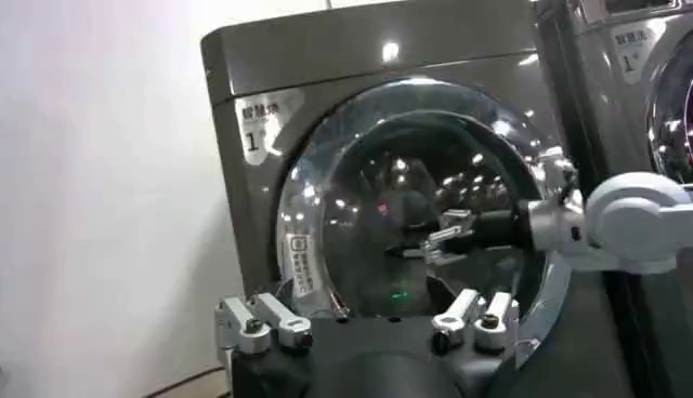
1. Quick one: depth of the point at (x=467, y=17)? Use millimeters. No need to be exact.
~721 millimeters
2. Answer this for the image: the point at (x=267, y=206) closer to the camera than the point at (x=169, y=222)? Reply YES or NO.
YES
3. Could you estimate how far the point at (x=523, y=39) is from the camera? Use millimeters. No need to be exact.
~741 millimeters
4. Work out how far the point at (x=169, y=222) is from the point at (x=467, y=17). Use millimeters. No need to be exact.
~1311 millimeters
